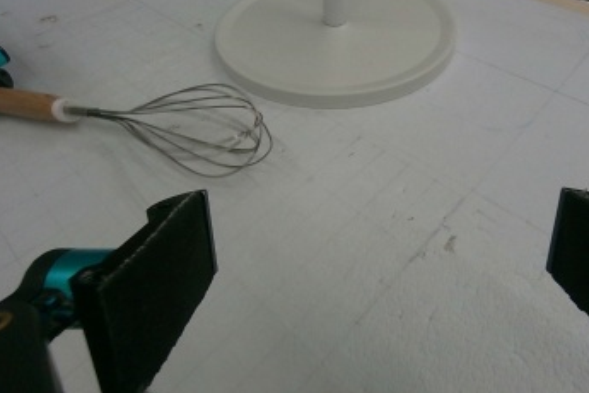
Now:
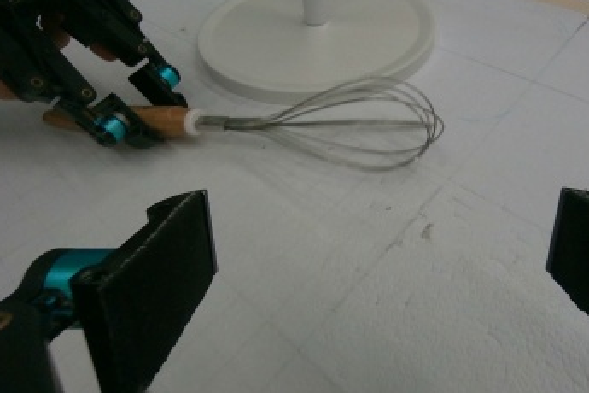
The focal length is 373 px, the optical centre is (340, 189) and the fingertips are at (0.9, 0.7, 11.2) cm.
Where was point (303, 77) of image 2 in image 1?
[322, 80]
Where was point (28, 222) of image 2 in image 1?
[45, 221]
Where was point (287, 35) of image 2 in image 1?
[306, 35]
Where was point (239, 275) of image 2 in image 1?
[261, 284]
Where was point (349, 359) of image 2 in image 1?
[373, 374]
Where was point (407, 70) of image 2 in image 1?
[428, 76]
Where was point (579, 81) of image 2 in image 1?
out of view
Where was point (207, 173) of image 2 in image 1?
[226, 175]
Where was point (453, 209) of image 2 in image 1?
[476, 221]
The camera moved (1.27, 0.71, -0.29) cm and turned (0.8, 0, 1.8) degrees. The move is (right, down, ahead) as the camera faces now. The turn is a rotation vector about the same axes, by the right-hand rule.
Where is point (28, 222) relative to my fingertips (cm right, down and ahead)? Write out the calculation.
Match in image 1: (45, 221)
Lens distortion: small
With the camera's turn undone = (45, 221) rotated by (-0.8, 0, -1.8) degrees = (46, 236)
Parallax in x = 46 - 28 = 18 px
Pixels from centre = 46 - 340 = -294 px
Depth = (focal length × move right - pixels from centre × move ahead) / parallax = (373 × 1.27 - (-294) × (-0.29)) / 18 = (473.71 - 85.26) / 18 = 388.45 / 18 = 21.6 cm
Right of the camera ≈ -18.4 cm
Down from the camera ≈ 2.0 cm
From the fingertips = (right, down, depth) - fingertips = (-18.4, 2.0, 21.6) - (0.9, 0.7, 11.2) = (-19.3, 1.3, 10.4) cm
If I closed now, would that point be between the fingertips? no
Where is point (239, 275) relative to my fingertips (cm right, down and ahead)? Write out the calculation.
Match in image 1: (261, 284)
Lens distortion: small
With the camera's turn undone = (261, 284) rotated by (-0.8, 0, -1.8) degrees = (264, 292)
Parallax in x = 264 - 239 = 25 px
Pixels from centre = 264 - 340 = -76 px
Depth = (focal length × move right - pixels from centre × move ahead) / parallax = (373 × 1.27 - (-76) × (-0.29)) / 25 = (473.71 - 22.04) / 25 = 451.67 / 25 = 18.1 cm
Right of the camera = (x - centre x) × depth / focal length = (239 - 340) × 18.1 / 373 = -4.9 cm
Down from the camera = (y - centre y) × depth / focal length = (275 - 189) × 18.1 / 373 = 4.2 cm
From the fingertips = (right, down, depth) - fingertips = (-4.9, 4.2, 18.1) - (0.9, 0.7, 11.2) = (-5.8, 3.5, 6.9) cm
If I closed now, would that point be between the fingertips? no
